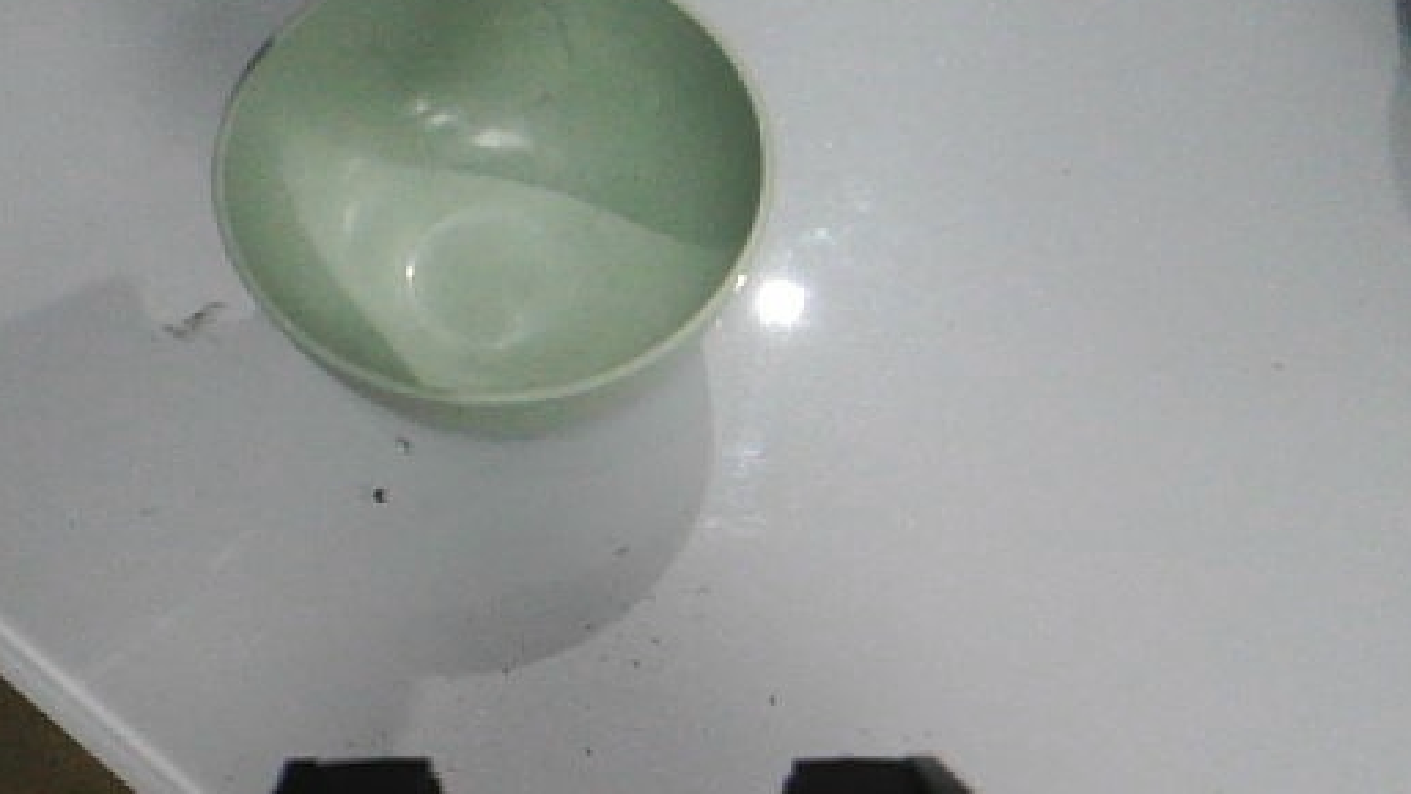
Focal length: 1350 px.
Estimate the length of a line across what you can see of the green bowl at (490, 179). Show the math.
Actual size ≈ 12.7 cm
Edges: (254, 61), (720, 295)
Apparent size = √((720 - 254)² + (295 - 61)²) = 521 px
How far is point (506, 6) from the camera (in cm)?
35.6
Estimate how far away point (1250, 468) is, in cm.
35.9
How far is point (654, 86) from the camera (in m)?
0.356
